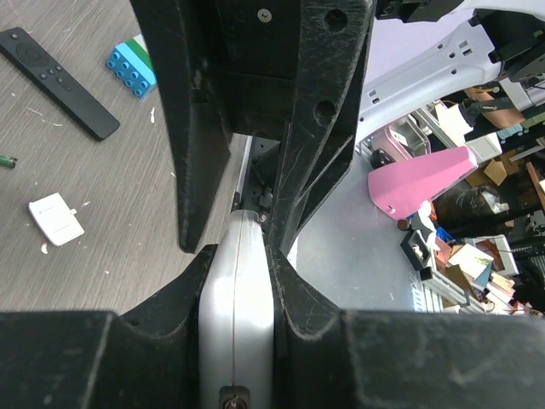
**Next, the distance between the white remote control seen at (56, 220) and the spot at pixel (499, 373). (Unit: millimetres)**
388 mm

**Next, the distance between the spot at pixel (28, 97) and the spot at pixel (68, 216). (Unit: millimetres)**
141 mm

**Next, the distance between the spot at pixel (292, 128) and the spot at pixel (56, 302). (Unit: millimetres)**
295 mm

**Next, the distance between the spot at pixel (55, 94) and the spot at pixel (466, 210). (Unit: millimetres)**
3286 mm

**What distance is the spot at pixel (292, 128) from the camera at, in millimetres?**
145 mm

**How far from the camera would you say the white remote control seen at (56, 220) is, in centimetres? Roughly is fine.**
34 cm

